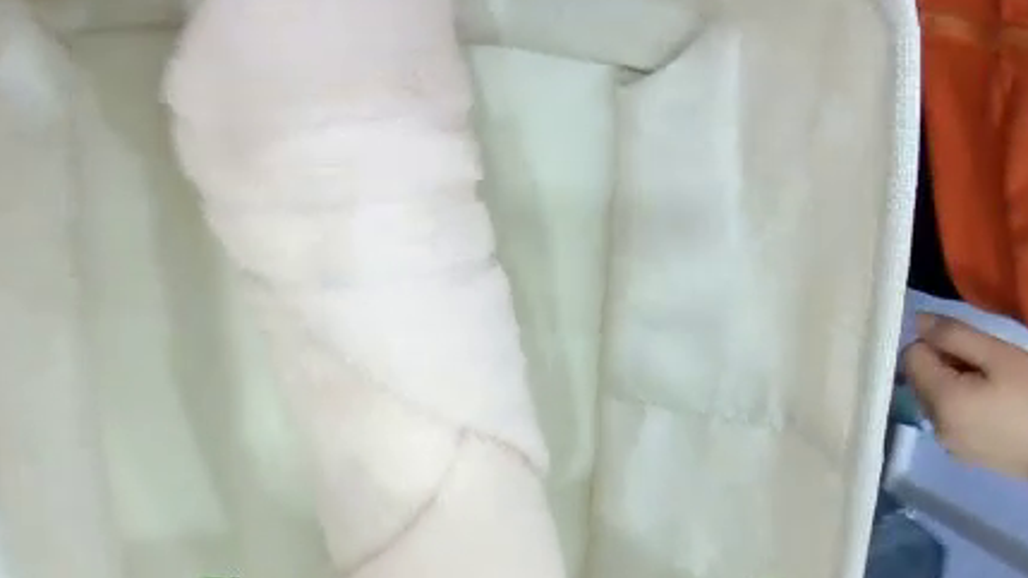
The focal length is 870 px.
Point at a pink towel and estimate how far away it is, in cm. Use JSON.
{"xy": [317, 85], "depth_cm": 18.7}
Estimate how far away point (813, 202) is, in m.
0.23
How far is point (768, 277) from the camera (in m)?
0.25
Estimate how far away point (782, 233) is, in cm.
24.2
